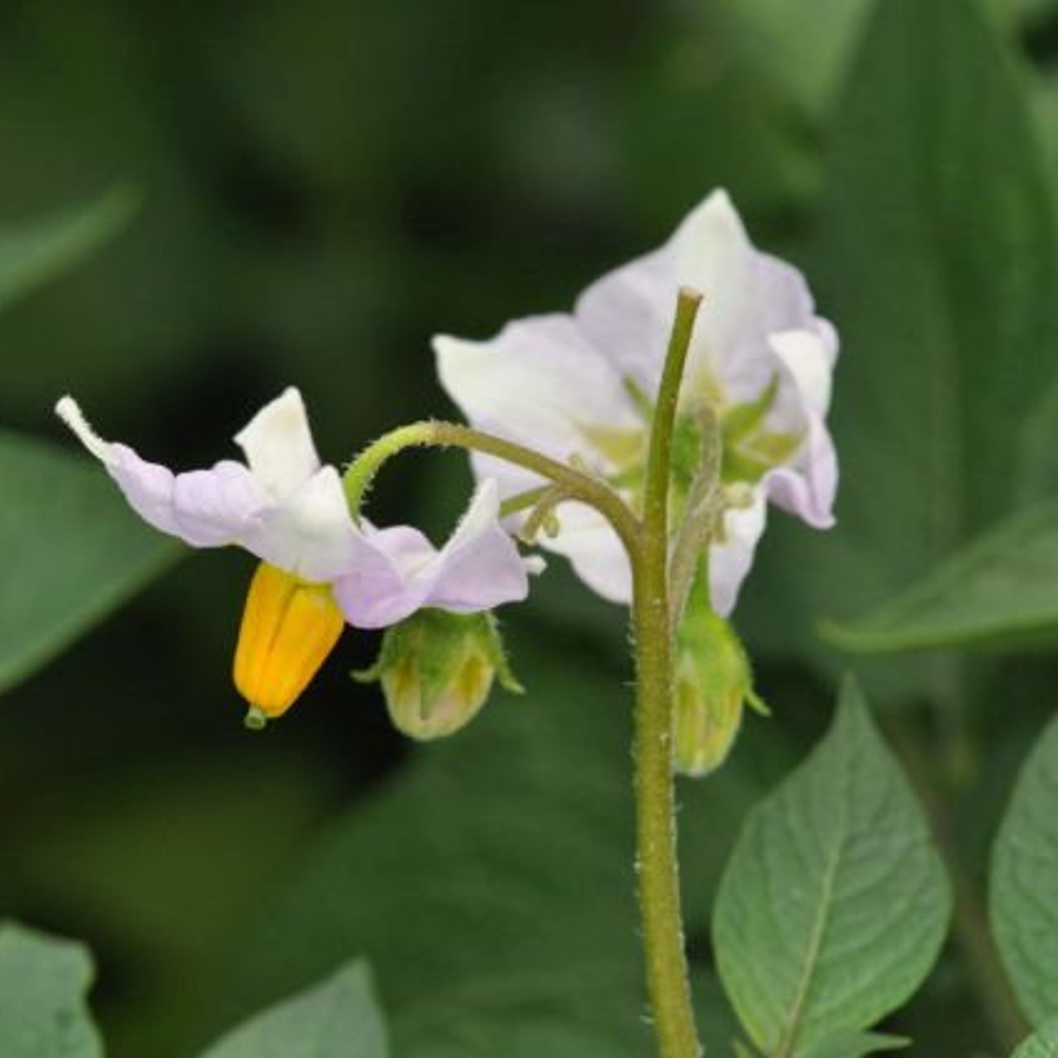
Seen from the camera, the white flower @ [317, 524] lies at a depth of 20.2 centimetres.
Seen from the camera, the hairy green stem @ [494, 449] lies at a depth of 20.6 centimetres.
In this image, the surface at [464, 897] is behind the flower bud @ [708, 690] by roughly 5.7 centimetres.
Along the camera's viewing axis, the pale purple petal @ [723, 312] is 23.3 centimetres out.
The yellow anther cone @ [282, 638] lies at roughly 20.8 centimetres from the camera.
